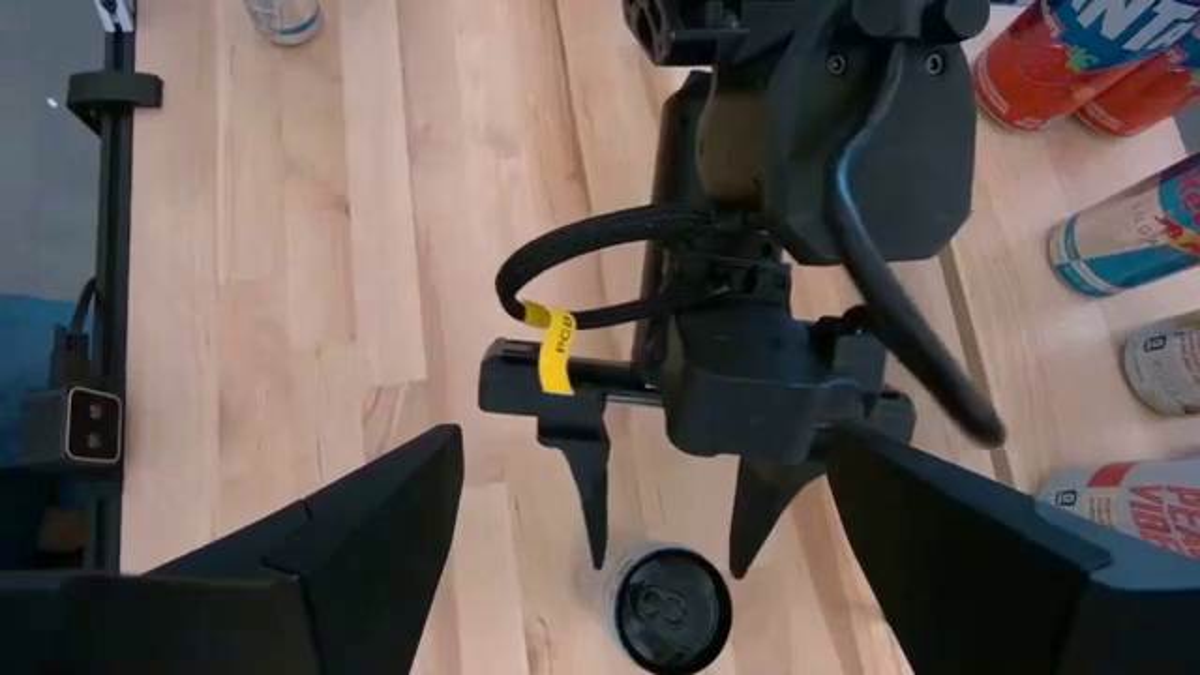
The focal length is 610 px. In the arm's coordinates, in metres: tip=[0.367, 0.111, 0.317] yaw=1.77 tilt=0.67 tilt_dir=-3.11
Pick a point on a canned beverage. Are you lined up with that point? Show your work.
Canned beverage: at (1165, 345)
Going straight down, the gripper lands at: (547, 504)
Error right in the picture ≈ 0.329 m
Error up in the picture ≈ 0.083 m
Picture right, in the arm's axes = (cos(yaw), sin(yaw)) = (cos(1.77), sin(1.77)) = (-0.198, 0.980)
Picture up, in the arm's axes = (-sin(yaw), cos(yaw)) = (-0.980, -0.198)
Move = error right × picture right + error up × picture up = 0.329 × (-0.198, 0.980) + 0.083 × (-0.980, -0.198) = (-0.146, 0.306) m
Target = tip + move = (0.367, 0.111) + (-0.146, 0.306) = (0.221, 0.417) m
Length of the move = √((-0.146)² + 0.306²) = 0.339 m
Lined up (within 0.02 m)? 0.339 ≥ 0.02, so no
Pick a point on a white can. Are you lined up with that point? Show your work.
White can: at (1135, 495)
Going straight down, the gripper lands at: (547, 504)
Error right in the picture ≈ 0.248 m
Error up in the picture ≈ 0.000 m
Picture right, in the arm's axes = (cos(yaw), sin(yaw)) = (cos(1.77), sin(1.77)) = (-0.198, 0.980)
Picture up, in the arm's axes = (-sin(yaw), cos(yaw)) = (-0.980, -0.198)
Move = error right × picture right + error up × picture up = 0.248 × (-0.198, 0.980) + 0.000 × (-0.980, -0.198) = (-0.049, 0.243) m
Target = tip + move = (0.367, 0.111) + (-0.049, 0.243) = (0.318, 0.354) m
Length of the move = √((-0.049)² + 0.243²) = 0.248 m
Lined up (within 0.02 m)? 0.248 ≥ 0.02, so no
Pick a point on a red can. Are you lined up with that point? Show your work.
Red can: at (1155, 90)
Going straight down, the gripper lands at: (547, 504)
Error right in the picture ≈ 0.341 m
Error up in the picture ≈ 0.233 m
Picture right, in the arm's axes = (cos(yaw), sin(yaw)) = (cos(1.77), sin(1.77)) = (-0.198, 0.980)
Picture up, in the arm's axes = (-sin(yaw), cos(yaw)) = (-0.980, -0.198)
Move = error right × picture right + error up × picture up = 0.341 × (-0.198, 0.980) + 0.233 × (-0.980, -0.198) = (-0.296, 0.288) m
Target = tip + move = (0.367, 0.111) + (-0.296, 0.288) = (0.071, 0.399) m
Length of the move = √((-0.296)² + 0.288²) = 0.413 m
Lined up (within 0.02 m)? 0.413 ≥ 0.02, so no
